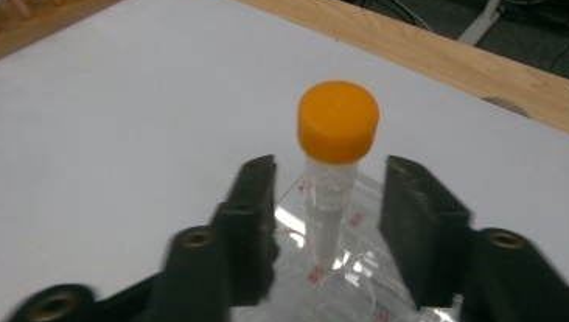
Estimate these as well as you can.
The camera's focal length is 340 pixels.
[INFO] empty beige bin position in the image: not in view
